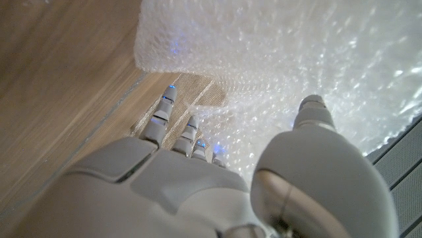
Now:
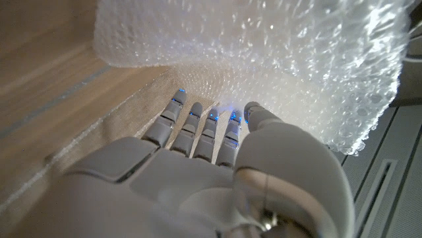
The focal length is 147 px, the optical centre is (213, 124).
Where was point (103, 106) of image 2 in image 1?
[163, 84]
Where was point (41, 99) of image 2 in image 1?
[125, 87]
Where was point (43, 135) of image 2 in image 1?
[129, 112]
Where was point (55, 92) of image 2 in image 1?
[132, 81]
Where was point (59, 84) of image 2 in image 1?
[134, 74]
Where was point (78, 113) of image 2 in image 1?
[147, 93]
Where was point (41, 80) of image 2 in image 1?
[124, 74]
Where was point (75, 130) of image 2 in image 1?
[146, 106]
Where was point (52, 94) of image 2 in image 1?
[131, 82]
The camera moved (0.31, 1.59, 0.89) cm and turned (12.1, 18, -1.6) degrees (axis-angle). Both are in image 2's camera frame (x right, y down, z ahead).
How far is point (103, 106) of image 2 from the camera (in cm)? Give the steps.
Match in image 1: (163, 84)
Lens distortion: small
With the camera's turn undone = (163, 84) rotated by (-12.1, -18, 1.6) degrees = (107, 110)
Shift in x = 107 - 103 = 4 px, too small to triangulate
Estimated depth ≈ 40.3 cm
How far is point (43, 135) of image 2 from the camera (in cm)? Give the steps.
Match in image 1: (129, 112)
Lens distortion: small
With the camera's turn undone = (129, 112) rotated by (-12.1, -18, 1.6) degrees = (51, 141)
Shift in x = 51 - 43 = 8 px, too small to triangulate
Estimated depth ≈ 30.8 cm
